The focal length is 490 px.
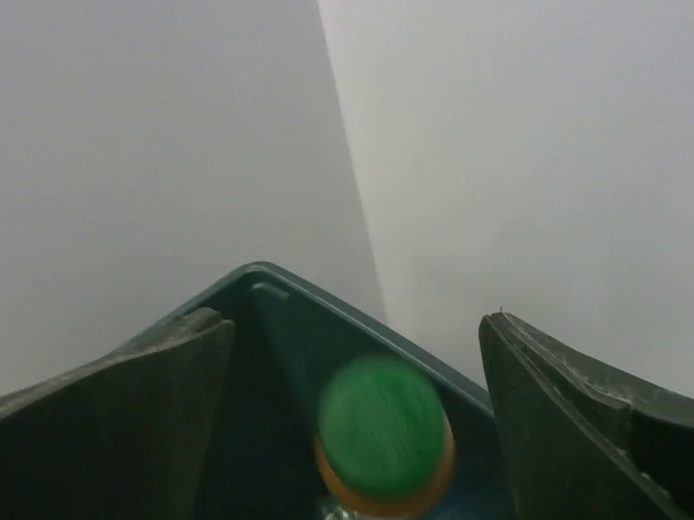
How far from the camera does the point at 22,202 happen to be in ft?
1.17

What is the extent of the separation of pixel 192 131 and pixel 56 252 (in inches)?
5.69

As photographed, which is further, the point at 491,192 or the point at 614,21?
the point at 491,192

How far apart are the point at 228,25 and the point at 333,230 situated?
0.817 ft

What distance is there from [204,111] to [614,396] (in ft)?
1.35

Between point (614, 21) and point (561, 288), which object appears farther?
point (561, 288)

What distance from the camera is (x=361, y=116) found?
507mm

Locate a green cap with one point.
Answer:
(384,429)

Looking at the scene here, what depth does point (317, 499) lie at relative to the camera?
0.53 metres

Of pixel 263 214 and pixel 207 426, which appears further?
pixel 263 214

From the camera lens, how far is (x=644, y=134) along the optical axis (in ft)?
1.02

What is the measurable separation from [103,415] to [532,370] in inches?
3.31

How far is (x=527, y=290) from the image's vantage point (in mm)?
469

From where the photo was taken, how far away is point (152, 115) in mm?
397

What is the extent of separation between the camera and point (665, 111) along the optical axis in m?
0.29

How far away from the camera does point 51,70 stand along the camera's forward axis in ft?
1.12

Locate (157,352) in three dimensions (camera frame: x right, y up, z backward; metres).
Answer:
(-0.039, -0.019, -0.103)

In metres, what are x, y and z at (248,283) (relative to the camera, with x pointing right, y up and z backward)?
(-0.078, -0.019, -0.394)
